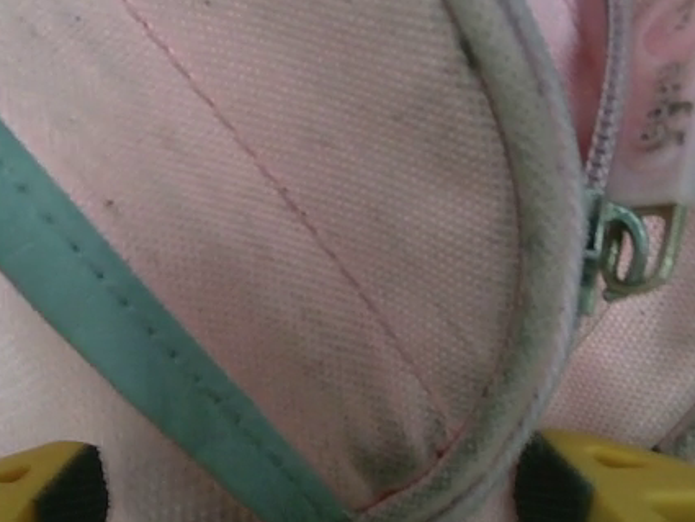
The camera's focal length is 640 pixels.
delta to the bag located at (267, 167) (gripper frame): 0.2 inches left, then 1.6 inches up, then 0.4 inches forward.
